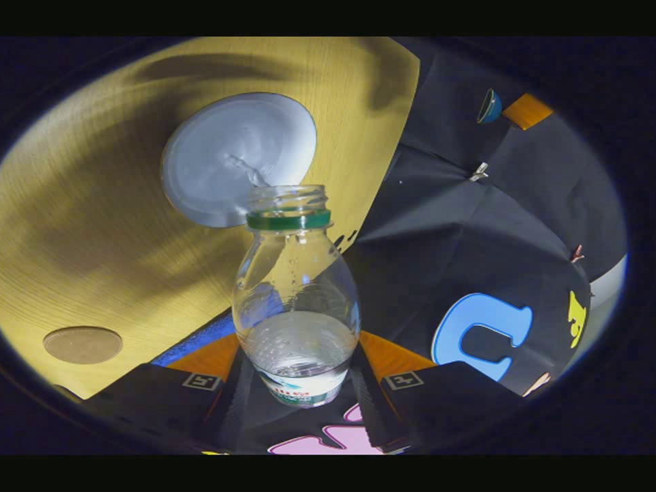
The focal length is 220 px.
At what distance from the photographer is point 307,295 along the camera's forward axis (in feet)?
0.269

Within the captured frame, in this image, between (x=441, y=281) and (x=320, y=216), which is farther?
(x=441, y=281)

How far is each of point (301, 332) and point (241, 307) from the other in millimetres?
29

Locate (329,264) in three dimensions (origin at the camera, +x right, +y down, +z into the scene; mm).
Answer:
(1, 8, 88)

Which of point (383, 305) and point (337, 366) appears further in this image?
point (383, 305)

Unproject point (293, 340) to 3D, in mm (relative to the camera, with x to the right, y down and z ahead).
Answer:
(-14, 45, 83)

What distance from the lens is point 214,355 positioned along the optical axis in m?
0.086

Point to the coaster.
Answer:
(82, 344)

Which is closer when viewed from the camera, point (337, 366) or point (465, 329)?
point (337, 366)

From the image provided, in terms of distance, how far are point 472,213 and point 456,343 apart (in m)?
0.352

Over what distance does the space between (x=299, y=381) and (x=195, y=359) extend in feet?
0.177

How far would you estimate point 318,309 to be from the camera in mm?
84

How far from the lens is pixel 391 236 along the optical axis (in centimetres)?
54.7

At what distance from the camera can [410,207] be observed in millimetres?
543

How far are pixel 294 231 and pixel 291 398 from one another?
0.112 meters

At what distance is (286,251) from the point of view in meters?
0.081

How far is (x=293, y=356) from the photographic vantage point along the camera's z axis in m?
0.084

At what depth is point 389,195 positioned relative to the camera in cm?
57.6
